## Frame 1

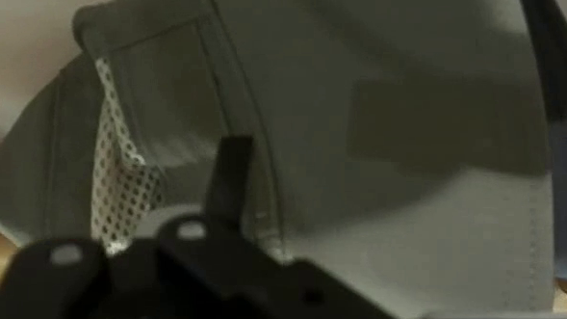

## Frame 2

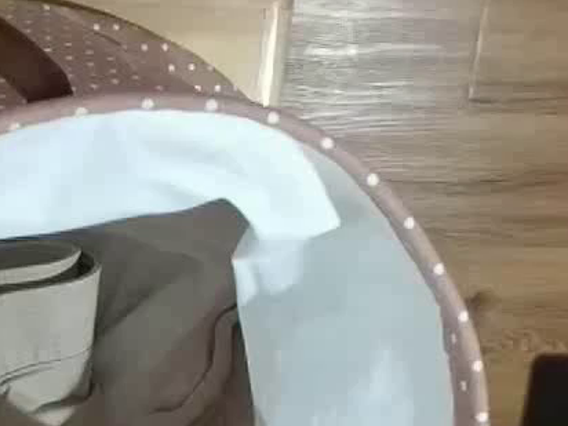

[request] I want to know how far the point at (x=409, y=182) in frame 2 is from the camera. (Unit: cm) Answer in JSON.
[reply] {"value_cm": 145.2}
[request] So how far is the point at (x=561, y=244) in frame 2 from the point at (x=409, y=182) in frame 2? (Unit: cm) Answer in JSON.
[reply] {"value_cm": 24.1}
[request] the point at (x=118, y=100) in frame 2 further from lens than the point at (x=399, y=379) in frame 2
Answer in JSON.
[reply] {"value": false}
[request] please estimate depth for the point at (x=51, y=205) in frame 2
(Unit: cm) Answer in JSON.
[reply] {"value_cm": 43.7}
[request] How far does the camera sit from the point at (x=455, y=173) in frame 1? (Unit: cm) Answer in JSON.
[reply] {"value_cm": 18.4}
